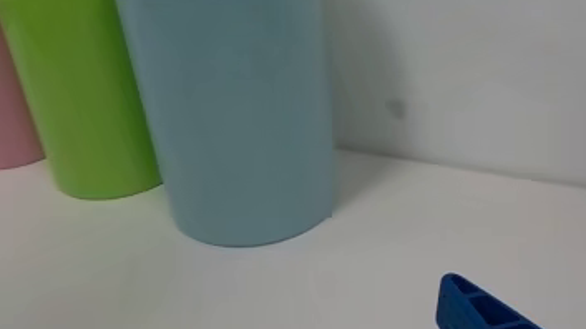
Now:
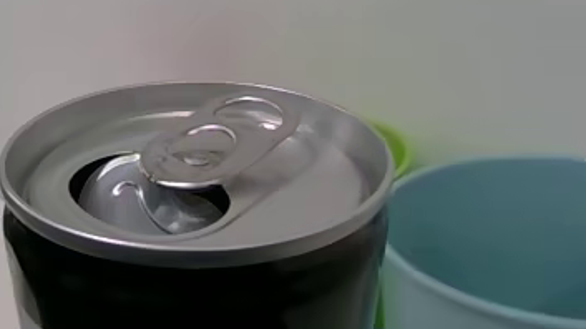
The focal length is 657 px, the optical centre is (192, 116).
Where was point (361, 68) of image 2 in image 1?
out of view
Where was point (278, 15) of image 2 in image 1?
out of view
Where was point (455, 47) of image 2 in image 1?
out of view
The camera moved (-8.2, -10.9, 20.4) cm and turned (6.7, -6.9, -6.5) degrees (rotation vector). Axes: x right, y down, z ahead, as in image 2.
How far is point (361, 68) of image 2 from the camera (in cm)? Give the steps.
Same point in image 1: out of view, so can't triangulate
Depth ~ 47.9 cm
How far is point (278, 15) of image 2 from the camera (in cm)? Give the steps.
Same point in image 1: out of view, so can't triangulate
Depth ~ 51.8 cm
